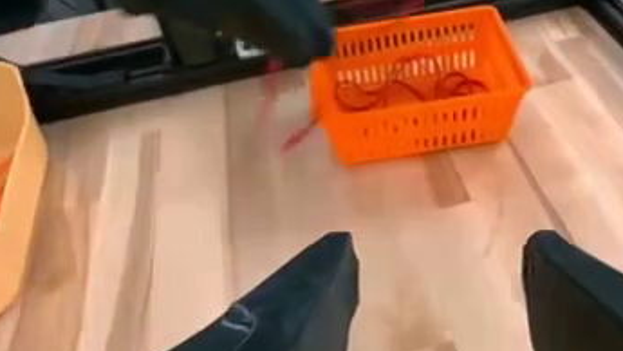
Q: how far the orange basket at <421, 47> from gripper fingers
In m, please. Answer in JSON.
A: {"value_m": 0.398}
